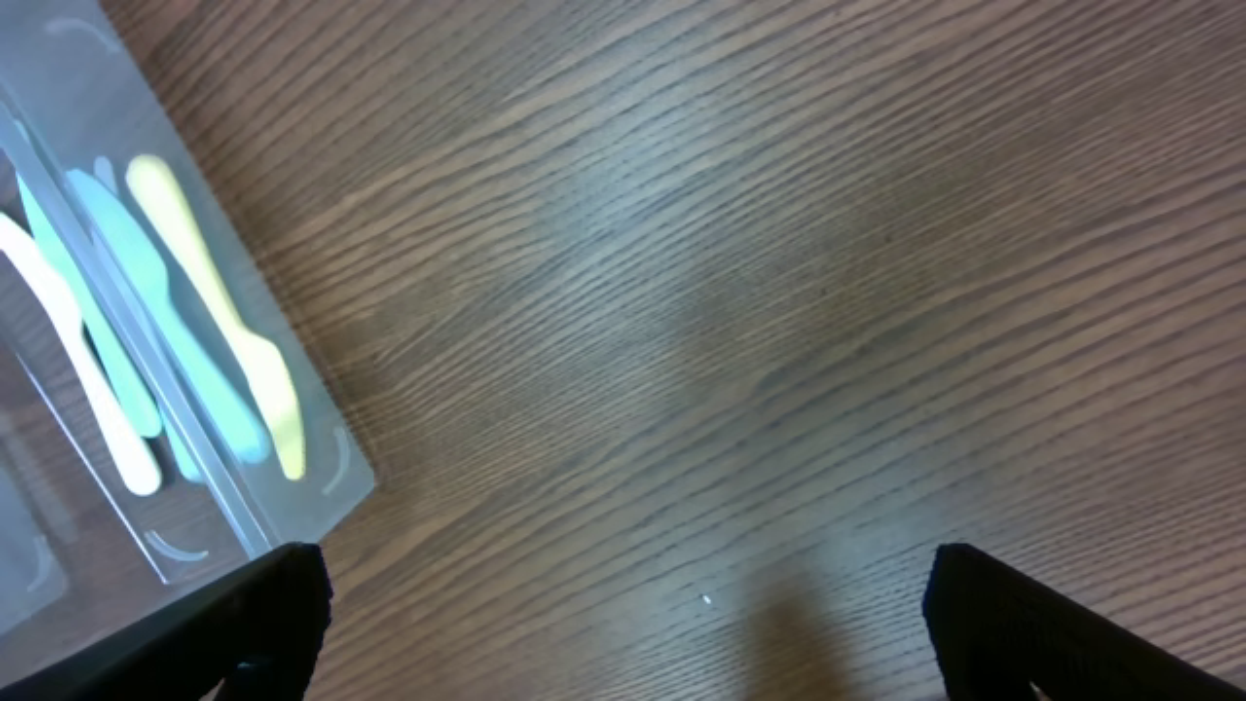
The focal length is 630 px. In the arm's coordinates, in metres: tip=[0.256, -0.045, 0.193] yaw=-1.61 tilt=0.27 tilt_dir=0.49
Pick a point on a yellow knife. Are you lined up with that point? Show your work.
Yellow knife: pixel (148, 176)
Going straight down, the gripper lands at: (680, 339)
Error right in the image: about -0.258 m
Error up in the image: about 0.075 m
Image right, in the arm's axes = (cos(yaw), sin(yaw)) = (cos(-1.61), sin(-1.61)) = (-0.039, -0.999)
Image up, in the arm's axes = (-sin(yaw), cos(yaw)) = (0.999, -0.039)
Move = error right * image right + error up * image up = -0.258 * (-0.039, -0.999) + 0.075 * (0.999, -0.039) = (0.085, 0.255) m
Target = tip + move = (0.256, -0.045) + (0.085, 0.255) = (0.341, 0.210) m
Length of the move = sqrt(0.085^2 + 0.255^2) = 0.269 m
Lined up (within 0.02 m)? 0.269 >= 0.02, so no
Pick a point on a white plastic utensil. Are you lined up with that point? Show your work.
White plastic utensil: pixel (131, 456)
Going straight down, the gripper lands at: (680, 339)
Error right in the image: about -0.298 m
Error up in the image: about -0.074 m
Image right, in the arm's axes = (cos(yaw), sin(yaw)) = (cos(-1.61), sin(-1.61)) = (-0.039, -0.999)
Image up, in the arm's axes = (-sin(yaw), cos(yaw)) = (0.999, -0.039)
Move = error right * image right + error up * image up = -0.298 * (-0.039, -0.999) + (-0.074) * (0.999, -0.039) = (-0.062, 0.301) m
Target = tip + move = (0.256, -0.045) + (-0.062, 0.301) = (0.194, 0.256) m
Length of the move = sqrt((-0.062)^2 + 0.301^2) = 0.307 m
Lined up (within 0.02 m)? 0.307 >= 0.02, so no
